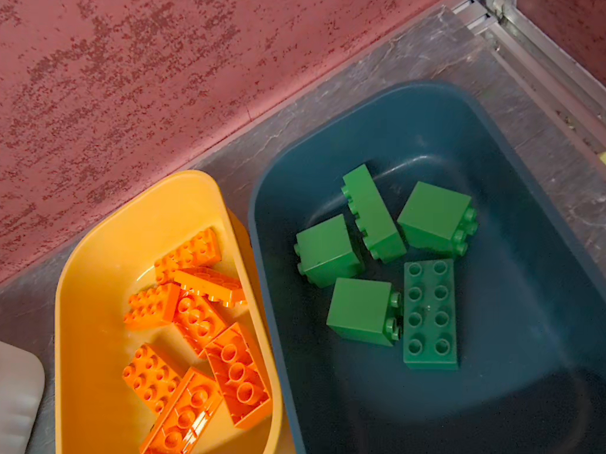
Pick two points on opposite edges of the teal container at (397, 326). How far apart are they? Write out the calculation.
True size ≈ 16.4 cm
Edges: (278, 371), (589, 256)
Apparent size = √((589 − 278)² + (371 − 256)²) = 332 px
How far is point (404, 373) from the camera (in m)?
0.26
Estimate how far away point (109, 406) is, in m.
0.31
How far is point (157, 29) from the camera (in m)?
0.35
